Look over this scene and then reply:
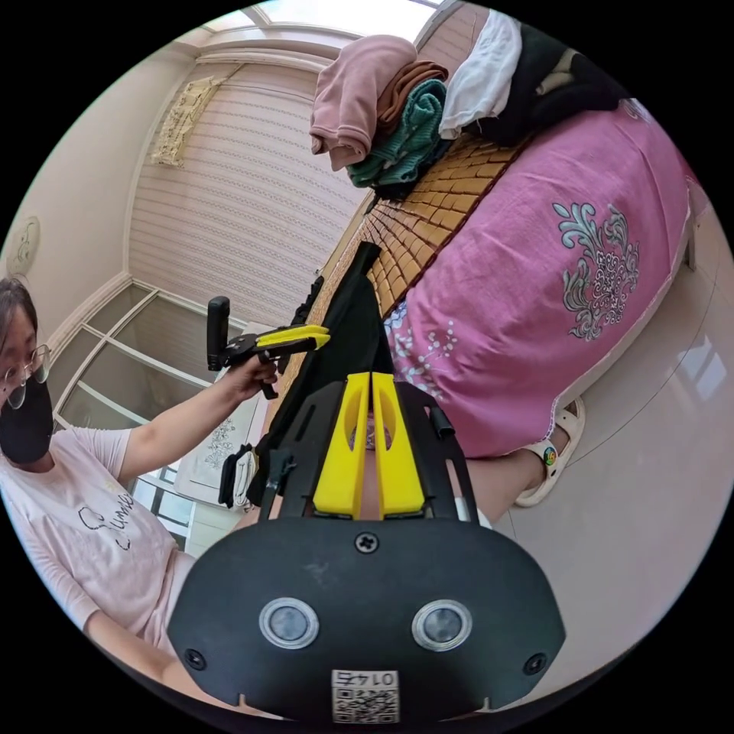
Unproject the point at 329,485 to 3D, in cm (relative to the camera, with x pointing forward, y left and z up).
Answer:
(6.3, 1.2, -3.6)

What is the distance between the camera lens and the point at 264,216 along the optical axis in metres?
1.33

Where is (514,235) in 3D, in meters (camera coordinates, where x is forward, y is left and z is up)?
(0.105, -0.098, 0.092)

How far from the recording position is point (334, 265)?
101.5 centimetres

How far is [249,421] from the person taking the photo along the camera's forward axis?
4.516ft

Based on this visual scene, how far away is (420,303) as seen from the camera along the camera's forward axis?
0.17 meters

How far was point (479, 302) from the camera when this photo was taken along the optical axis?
13.3 centimetres

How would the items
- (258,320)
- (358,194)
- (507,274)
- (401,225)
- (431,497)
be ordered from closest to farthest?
(431,497)
(507,274)
(401,225)
(358,194)
(258,320)

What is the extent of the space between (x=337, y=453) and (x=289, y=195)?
75.62 inches

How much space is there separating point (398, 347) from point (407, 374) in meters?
0.02

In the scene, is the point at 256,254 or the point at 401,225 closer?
the point at 401,225

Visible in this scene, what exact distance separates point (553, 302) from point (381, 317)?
164 mm

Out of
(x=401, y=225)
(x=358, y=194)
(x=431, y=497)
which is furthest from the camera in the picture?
(x=358, y=194)

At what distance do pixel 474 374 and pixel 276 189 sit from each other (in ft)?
6.32

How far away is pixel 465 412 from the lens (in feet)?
0.56

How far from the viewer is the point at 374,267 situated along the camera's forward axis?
32.2 cm

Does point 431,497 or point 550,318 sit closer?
point 431,497

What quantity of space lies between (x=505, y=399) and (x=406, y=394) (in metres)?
0.13

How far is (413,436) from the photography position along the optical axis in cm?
7.8

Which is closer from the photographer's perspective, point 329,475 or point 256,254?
point 329,475

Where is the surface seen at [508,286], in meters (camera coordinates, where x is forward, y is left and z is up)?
(0.118, -0.093, 0.059)

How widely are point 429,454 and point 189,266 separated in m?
2.44

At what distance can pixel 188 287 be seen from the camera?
1592 millimetres
